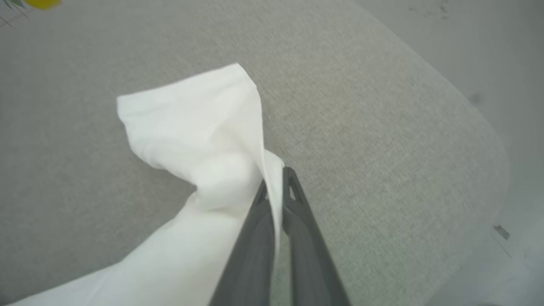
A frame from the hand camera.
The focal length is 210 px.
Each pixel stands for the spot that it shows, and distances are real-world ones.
1. What's the straight distance from the spot at pixel 97,132 over to the spot at pixel 81,142?
Around 0.6 in.
2. What's the straight distance from the spot at pixel 76,103 over to the spot at pixel 98,102?
Around 0.9 in.
3. What's the straight distance from the spot at pixel 142,211 over to the spot at pixel 101,106?
Around 4.2 in.
